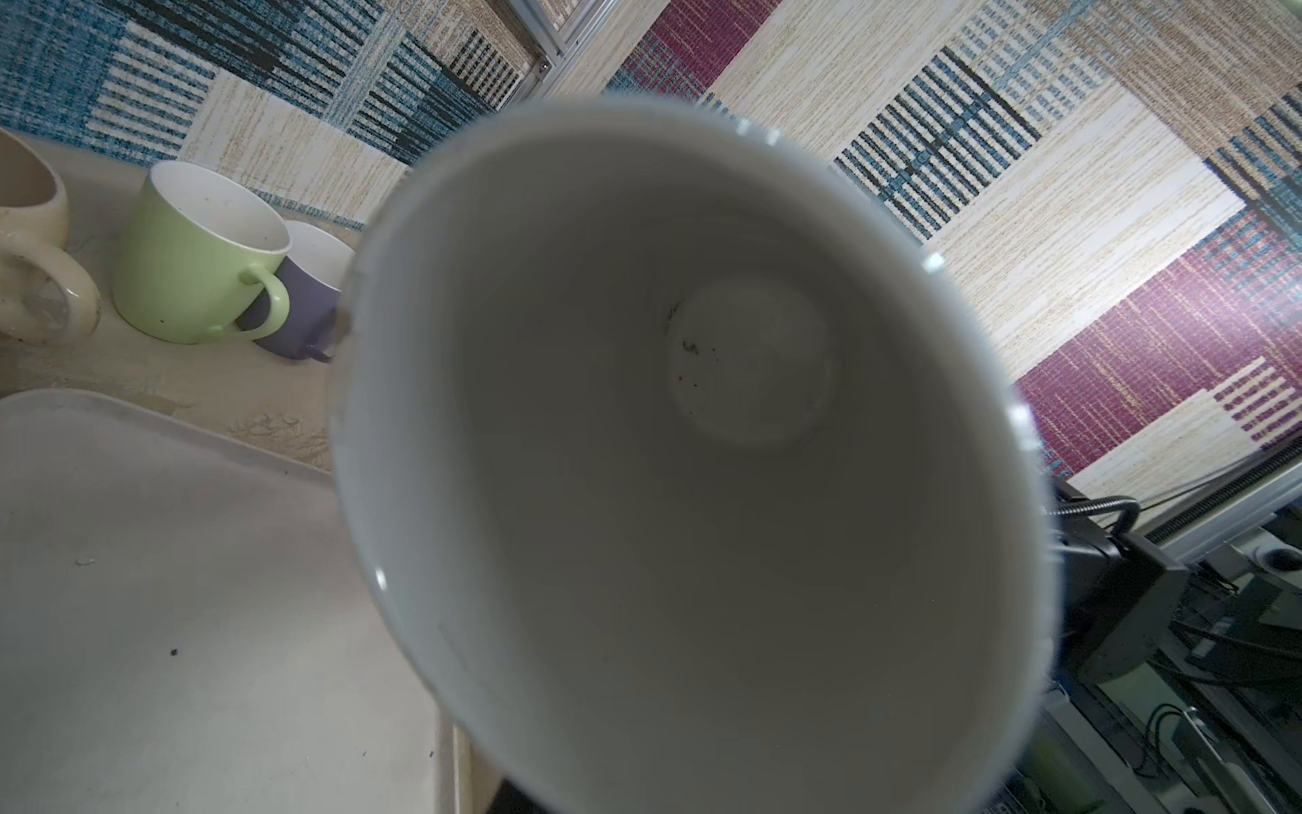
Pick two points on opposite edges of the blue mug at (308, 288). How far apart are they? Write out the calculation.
Actual size ~ 11.7 cm
Edges: (291, 359), (323, 231)
Size in pixels = sqrt((323 - 291)**2 + (359 - 231)**2) = 132 px
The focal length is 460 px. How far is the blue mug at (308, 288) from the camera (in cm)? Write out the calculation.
Distance from the camera = focal length * actual size / size in pixels = 460 * 11.7 / 132 = 40.8 cm
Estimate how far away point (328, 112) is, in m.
0.564
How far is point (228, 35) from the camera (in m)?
0.446
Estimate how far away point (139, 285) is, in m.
0.314
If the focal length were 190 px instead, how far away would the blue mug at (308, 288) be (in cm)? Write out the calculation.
Distance from the camera = focal length * actual size / size in pixels = 190 * 11.7 / 132 = 16.8 cm
